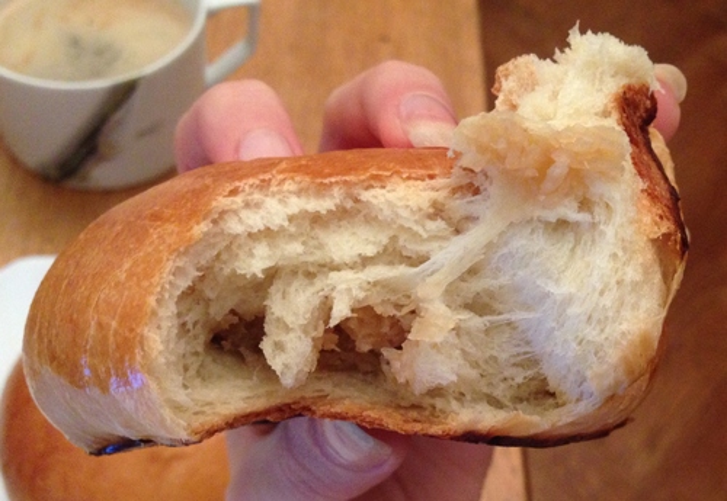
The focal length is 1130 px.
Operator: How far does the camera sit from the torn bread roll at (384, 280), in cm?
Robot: About 18.5 cm
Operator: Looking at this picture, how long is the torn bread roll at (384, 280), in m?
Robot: About 0.108 m
